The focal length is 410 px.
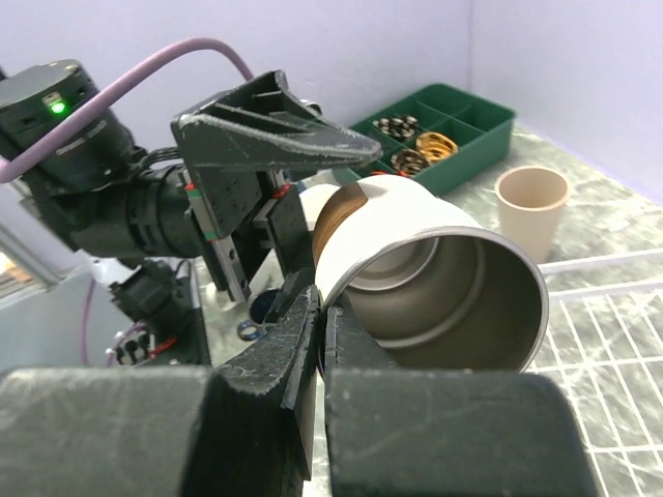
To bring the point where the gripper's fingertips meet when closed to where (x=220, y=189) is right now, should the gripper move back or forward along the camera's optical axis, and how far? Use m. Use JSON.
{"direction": "forward", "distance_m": 0.047}

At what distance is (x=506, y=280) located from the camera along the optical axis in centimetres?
14.9

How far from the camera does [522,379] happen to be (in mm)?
34

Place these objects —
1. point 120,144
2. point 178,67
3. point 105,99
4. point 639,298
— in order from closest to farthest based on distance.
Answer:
1. point 105,99
2. point 120,144
3. point 639,298
4. point 178,67

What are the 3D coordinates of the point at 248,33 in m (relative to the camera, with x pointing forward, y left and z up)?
(0.718, 0.163, 0.379)

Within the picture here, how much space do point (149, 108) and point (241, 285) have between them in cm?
64.2

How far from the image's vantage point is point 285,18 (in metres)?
0.726

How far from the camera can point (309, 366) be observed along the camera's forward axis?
8.9 centimetres

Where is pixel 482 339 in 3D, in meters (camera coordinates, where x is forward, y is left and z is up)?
(0.157, -0.055, -0.036)

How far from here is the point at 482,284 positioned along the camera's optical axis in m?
0.164

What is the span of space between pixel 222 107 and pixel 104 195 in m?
0.114

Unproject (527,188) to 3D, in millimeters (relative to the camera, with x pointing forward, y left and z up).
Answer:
(556, -258, 79)

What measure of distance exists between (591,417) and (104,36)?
0.856m

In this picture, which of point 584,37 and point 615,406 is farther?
point 584,37

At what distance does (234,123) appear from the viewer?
0.593 feet

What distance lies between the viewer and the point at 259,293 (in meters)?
0.567

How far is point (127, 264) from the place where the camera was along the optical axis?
0.518 metres

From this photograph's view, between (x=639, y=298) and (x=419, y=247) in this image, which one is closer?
(x=419, y=247)

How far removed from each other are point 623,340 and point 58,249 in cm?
96.3

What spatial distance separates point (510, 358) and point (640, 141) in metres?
0.630

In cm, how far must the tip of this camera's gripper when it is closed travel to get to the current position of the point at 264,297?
43.2

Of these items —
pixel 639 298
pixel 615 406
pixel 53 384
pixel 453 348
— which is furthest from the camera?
pixel 639 298

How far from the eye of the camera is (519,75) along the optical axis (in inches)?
30.83

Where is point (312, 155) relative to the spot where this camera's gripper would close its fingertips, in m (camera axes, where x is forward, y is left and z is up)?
(0.011, 0.005, 0.054)

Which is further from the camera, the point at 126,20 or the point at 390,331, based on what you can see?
the point at 126,20

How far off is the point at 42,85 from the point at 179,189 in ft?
0.260

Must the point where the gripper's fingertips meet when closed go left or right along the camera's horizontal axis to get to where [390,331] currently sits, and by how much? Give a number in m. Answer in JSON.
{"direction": "right", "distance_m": 0.027}
